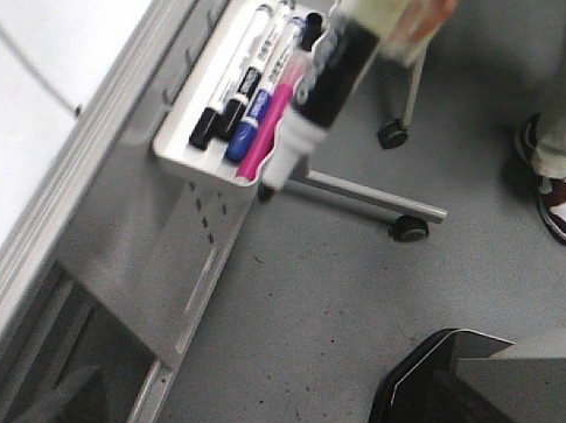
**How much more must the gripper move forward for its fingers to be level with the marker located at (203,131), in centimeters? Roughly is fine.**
35 cm

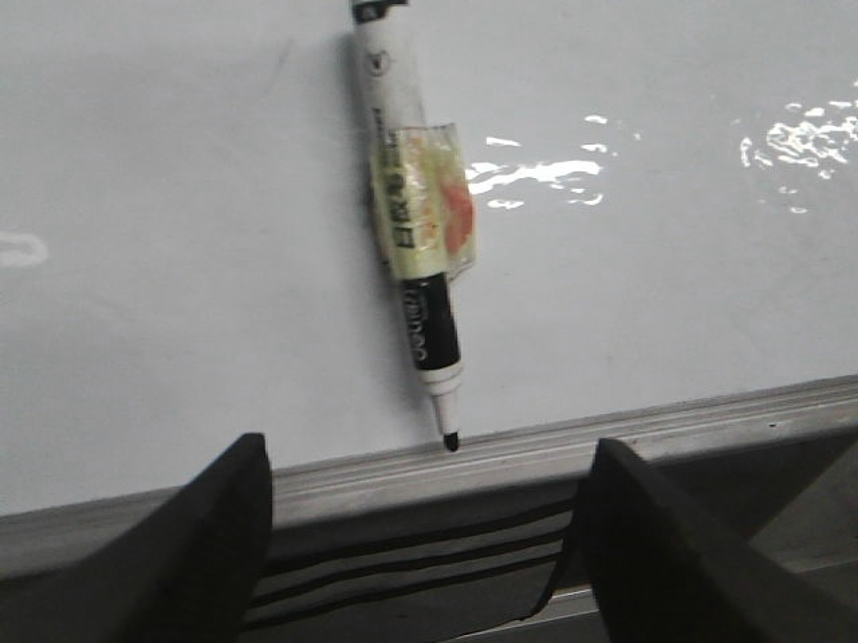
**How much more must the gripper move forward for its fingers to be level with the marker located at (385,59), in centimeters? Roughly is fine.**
8 cm

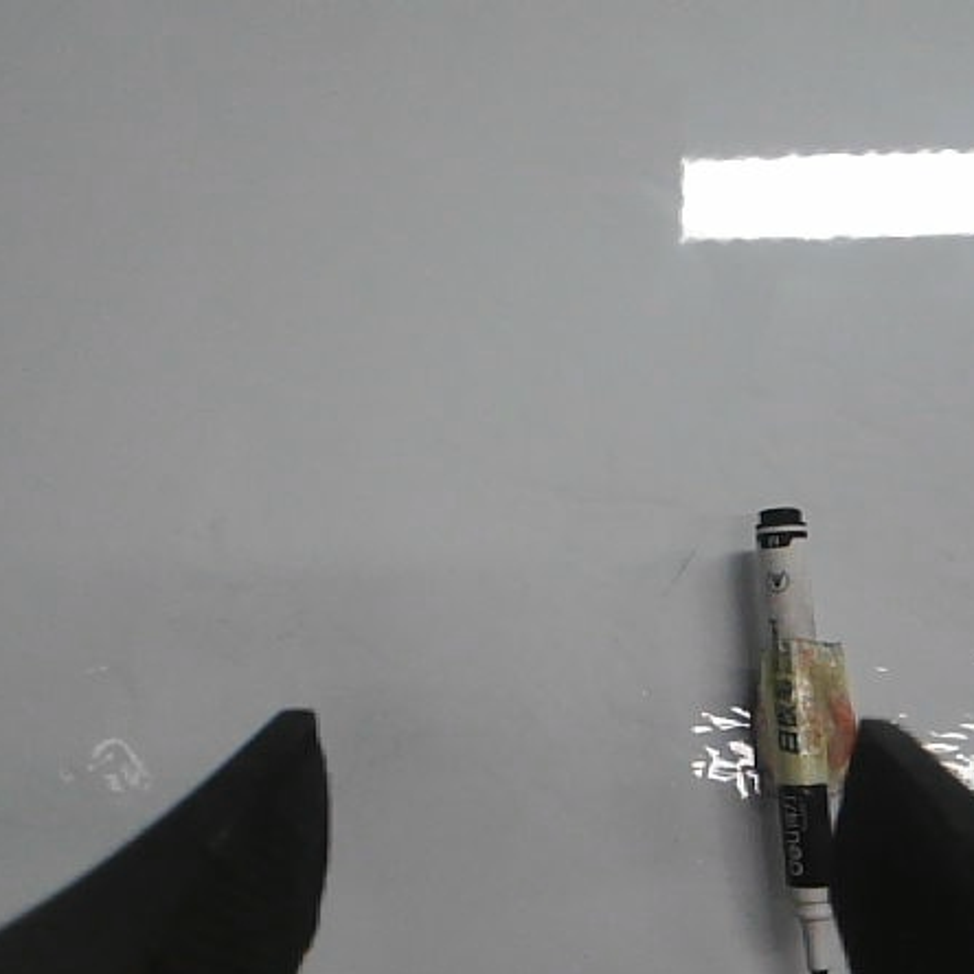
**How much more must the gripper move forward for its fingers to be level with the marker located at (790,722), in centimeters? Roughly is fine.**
17 cm

